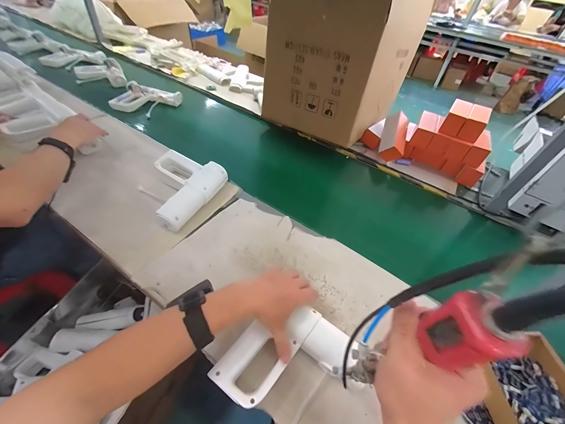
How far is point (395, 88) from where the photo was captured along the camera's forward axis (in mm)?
1037

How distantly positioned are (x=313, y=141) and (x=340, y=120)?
0.616 feet

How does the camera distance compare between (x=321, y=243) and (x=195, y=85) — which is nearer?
(x=321, y=243)

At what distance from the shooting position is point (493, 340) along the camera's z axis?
0.501ft

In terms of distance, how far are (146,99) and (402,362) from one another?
125.2 cm

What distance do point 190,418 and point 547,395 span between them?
3.348 ft

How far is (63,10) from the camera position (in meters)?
1.925

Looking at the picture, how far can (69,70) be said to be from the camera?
1270mm

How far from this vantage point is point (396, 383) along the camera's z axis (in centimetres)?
20.7

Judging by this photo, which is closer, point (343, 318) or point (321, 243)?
point (343, 318)

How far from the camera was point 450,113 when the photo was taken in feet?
2.616

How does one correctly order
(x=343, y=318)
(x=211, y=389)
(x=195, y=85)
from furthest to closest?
(x=195, y=85), (x=211, y=389), (x=343, y=318)

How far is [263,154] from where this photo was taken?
3.883 feet

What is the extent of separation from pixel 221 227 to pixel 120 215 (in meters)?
0.280

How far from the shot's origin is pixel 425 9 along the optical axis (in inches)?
35.49

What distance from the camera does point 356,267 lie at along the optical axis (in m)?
0.562

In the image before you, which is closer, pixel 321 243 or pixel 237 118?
pixel 321 243

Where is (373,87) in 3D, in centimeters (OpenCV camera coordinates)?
(27.7, -37.8, 76.2)

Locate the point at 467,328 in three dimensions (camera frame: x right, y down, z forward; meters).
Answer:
(0.119, 0.075, 0.161)

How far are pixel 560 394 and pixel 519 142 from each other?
0.980m

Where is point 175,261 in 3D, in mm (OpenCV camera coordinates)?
(-234, 108, 547)

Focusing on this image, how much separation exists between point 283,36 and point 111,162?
66.2 centimetres

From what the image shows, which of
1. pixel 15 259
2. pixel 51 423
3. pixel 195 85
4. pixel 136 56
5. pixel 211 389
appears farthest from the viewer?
pixel 136 56
